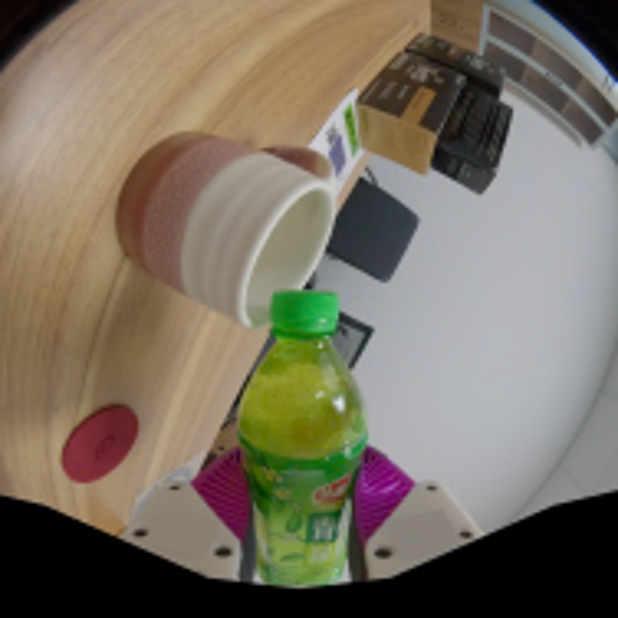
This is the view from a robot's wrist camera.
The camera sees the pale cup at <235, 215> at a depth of 9.0 centimetres.
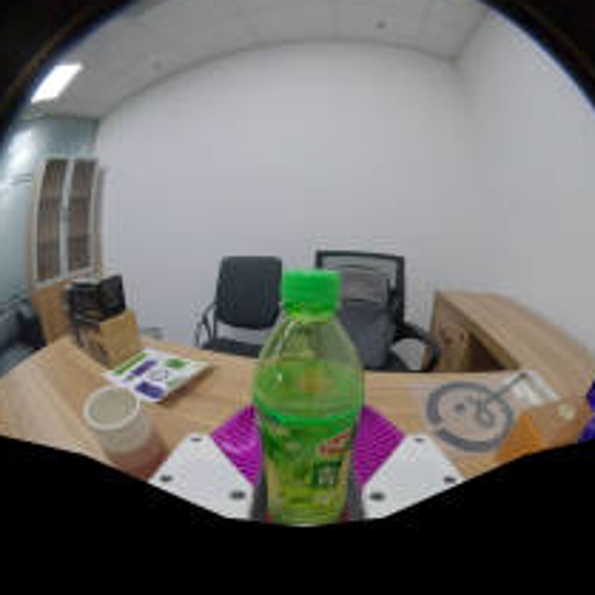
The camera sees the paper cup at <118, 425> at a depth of 15.0 centimetres.
